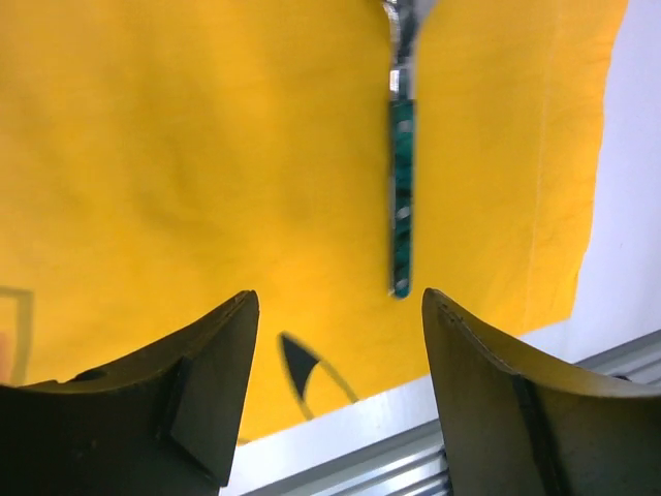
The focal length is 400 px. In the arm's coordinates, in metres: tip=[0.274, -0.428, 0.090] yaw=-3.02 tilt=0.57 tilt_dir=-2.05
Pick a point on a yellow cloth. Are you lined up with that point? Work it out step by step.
Yellow cloth: at (193, 145)
Going straight down, the gripper lands at: (294, 235)
Gap right in the picture: about -0.042 m
Gap up in the picture: about 0.049 m
Picture right, in the arm's axes = (cos(yaw), sin(yaw)) = (cos(-3.02), sin(-3.02)) = (-0.993, -0.121)
Picture up, in the arm's axes = (-sin(yaw), cos(yaw)) = (0.121, -0.993)
Move = gap right * picture right + gap up * picture up = -0.042 * (-0.993, -0.121) + 0.049 * (0.121, -0.993) = (0.048, -0.044) m
Goal = tip + move = (0.274, -0.428) + (0.048, -0.044) = (0.322, -0.472) m
Distance to move = sqrt(0.048^2 + (-0.044)^2) = 0.065 m
Lined up (within 0.02 m)? 0.065 >= 0.02, so no
